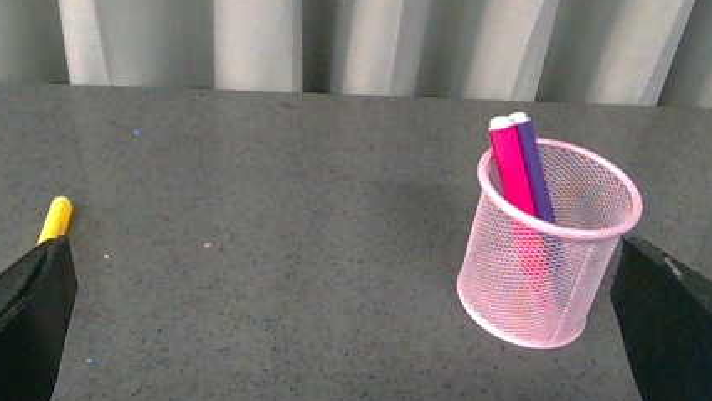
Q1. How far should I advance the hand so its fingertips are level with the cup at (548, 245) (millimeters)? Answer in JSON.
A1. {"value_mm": 201}

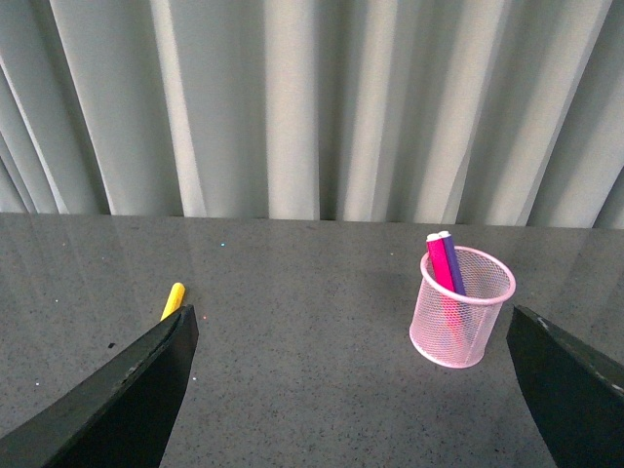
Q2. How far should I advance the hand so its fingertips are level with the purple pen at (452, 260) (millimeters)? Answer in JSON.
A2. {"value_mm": 240}

